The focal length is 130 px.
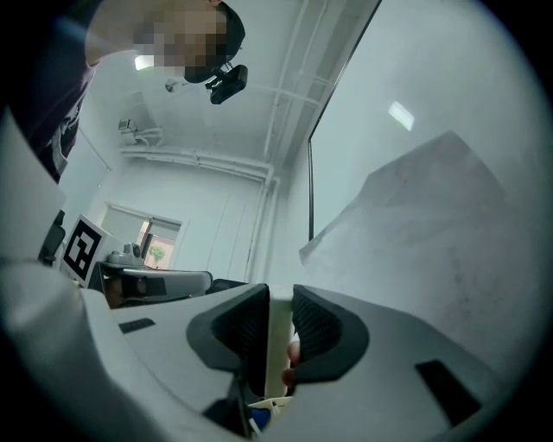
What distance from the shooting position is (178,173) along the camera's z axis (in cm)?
200.9

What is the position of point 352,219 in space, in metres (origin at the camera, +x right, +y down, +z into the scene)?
(0.080, -0.002, 0.131)

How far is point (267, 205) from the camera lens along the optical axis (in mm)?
2122

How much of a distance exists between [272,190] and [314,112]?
1.43 m

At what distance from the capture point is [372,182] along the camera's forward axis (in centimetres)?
9.6

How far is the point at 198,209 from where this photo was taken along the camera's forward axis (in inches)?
72.90

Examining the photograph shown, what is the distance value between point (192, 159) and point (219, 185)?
679 mm

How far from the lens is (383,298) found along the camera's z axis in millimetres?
80

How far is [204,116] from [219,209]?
5.680 ft

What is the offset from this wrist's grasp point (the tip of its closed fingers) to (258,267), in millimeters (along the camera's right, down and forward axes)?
(-265, 568, 1616)

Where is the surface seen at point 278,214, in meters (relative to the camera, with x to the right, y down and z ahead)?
(0.000, -0.118, 2.080)

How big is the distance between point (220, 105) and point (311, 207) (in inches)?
99.57

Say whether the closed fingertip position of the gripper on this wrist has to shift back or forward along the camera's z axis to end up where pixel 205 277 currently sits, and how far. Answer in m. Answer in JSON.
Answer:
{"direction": "forward", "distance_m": 0.039}

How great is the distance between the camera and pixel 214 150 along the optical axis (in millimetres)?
2438

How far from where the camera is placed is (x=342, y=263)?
0.472 ft

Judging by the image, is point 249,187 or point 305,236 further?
point 249,187

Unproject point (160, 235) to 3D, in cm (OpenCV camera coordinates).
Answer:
(-192.1, 21.7, 169.1)

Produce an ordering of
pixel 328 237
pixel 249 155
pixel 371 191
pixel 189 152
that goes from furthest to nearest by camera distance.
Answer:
1. pixel 249 155
2. pixel 189 152
3. pixel 328 237
4. pixel 371 191

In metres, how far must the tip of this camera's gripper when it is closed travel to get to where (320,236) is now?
0.12

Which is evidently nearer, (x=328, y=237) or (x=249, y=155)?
(x=328, y=237)

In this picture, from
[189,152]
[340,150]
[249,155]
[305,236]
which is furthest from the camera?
[249,155]

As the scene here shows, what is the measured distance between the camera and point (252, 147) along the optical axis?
236.7cm

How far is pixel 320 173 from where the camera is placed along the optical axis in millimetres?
291

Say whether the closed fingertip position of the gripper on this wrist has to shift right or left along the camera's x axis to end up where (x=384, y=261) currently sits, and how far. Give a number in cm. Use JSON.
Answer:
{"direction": "right", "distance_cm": 9.3}

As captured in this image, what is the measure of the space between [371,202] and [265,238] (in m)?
1.79

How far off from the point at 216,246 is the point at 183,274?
5.868 feet

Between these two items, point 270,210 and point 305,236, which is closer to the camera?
point 305,236
